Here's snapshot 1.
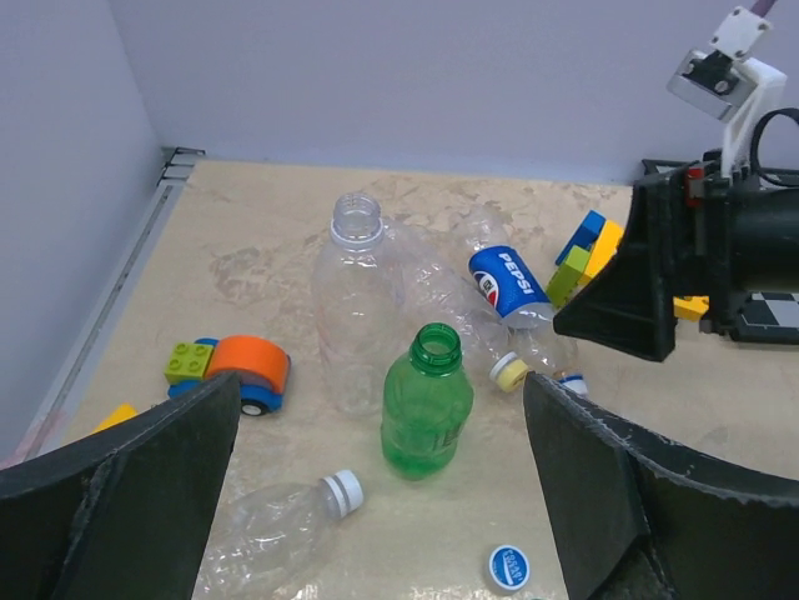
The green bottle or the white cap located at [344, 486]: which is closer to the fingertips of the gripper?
green bottle
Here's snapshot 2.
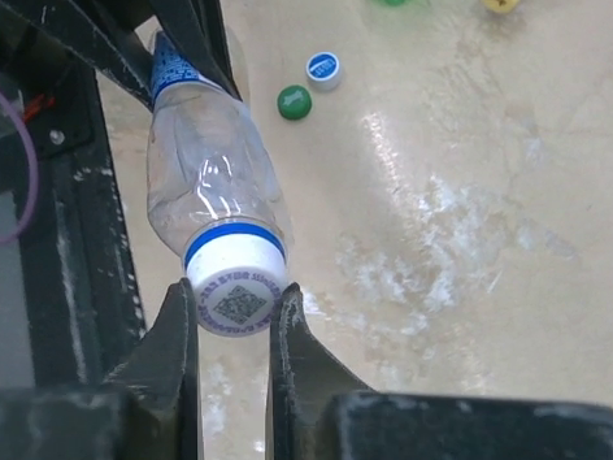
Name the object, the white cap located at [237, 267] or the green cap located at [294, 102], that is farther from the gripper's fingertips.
green cap
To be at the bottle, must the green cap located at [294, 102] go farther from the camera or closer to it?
closer
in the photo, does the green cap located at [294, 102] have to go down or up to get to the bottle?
down
